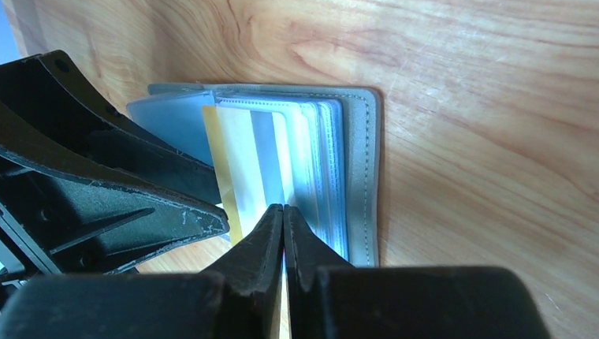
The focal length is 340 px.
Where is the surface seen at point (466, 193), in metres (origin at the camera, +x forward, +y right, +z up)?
(0.109, 0.053, -0.008)

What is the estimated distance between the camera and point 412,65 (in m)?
0.106

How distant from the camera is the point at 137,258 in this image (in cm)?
16.4

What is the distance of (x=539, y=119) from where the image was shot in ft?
0.292

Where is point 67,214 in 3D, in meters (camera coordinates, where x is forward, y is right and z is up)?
(0.155, -0.110, -0.021)

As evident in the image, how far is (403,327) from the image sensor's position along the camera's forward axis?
0.031 meters

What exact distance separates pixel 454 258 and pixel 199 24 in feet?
0.520

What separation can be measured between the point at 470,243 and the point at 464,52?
0.061m

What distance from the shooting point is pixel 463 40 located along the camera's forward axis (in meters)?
0.095

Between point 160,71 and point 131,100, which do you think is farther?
point 131,100

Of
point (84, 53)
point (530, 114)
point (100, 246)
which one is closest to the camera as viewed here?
point (530, 114)

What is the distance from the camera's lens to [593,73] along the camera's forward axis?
7.9 centimetres

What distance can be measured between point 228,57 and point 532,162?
0.133 m

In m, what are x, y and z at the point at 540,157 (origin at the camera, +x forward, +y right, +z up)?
(0.092, 0.064, 0.003)

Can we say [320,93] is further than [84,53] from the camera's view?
No

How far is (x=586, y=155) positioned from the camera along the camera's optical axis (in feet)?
0.280

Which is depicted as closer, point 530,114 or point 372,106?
point 530,114

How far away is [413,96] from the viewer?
0.110m

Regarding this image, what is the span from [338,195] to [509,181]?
5.7cm

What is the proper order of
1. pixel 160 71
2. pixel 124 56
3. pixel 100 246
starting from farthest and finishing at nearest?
pixel 124 56 → pixel 160 71 → pixel 100 246

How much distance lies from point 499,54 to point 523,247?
5.7 centimetres

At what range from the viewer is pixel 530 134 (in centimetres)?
9.2

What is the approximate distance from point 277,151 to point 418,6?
72 mm
